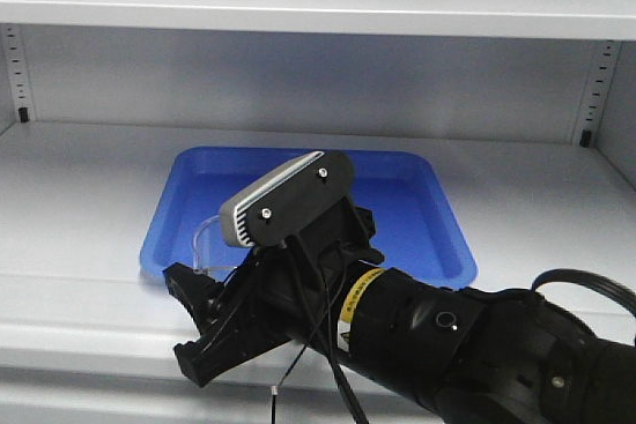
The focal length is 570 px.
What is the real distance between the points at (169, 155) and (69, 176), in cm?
13.8
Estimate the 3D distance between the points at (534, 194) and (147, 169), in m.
0.51
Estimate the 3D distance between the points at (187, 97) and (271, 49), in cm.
15.3
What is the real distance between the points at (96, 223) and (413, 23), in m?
0.43
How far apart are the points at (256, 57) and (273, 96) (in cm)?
6.9
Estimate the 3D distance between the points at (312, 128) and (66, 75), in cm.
39.7
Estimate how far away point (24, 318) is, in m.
0.54
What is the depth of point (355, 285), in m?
0.30
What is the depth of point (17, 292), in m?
0.56
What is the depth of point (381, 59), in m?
0.84
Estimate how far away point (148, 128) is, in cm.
89.5
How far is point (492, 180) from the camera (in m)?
0.76
